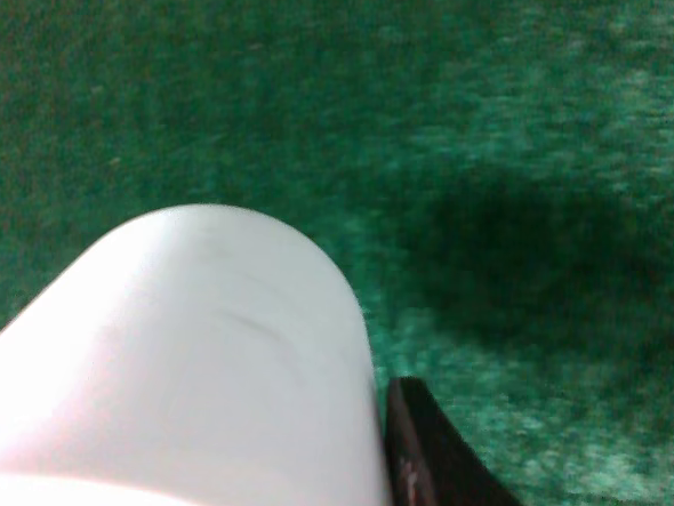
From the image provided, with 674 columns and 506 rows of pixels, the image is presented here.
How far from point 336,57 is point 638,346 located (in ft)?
0.487

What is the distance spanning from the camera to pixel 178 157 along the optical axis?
25.7 centimetres

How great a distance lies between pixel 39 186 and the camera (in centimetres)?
26.9

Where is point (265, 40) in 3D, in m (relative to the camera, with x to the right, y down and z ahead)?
(-0.024, -0.073, 0.240)

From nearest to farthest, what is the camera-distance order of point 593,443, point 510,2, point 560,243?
point 510,2 → point 560,243 → point 593,443

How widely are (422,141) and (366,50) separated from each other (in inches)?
1.41

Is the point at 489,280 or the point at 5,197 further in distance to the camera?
the point at 5,197

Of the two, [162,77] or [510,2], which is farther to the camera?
[162,77]

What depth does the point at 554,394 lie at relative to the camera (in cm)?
26.1

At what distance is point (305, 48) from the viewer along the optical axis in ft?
0.784

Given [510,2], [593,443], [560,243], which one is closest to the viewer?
[510,2]

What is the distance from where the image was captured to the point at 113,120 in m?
0.257

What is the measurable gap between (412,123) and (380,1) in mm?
41

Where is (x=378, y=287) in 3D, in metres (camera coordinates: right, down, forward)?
(0.016, 0.013, 0.260)

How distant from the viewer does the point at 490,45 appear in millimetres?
229

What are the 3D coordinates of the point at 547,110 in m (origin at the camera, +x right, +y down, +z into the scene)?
(0.070, -0.048, 0.232)

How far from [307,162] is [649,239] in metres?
0.121

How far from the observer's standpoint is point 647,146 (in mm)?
231

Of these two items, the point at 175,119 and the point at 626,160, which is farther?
the point at 175,119

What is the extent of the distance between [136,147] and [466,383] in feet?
0.498

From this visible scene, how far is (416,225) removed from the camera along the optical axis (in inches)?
9.87

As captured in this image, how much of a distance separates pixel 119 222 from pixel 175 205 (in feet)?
0.079

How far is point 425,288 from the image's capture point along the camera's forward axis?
257 mm
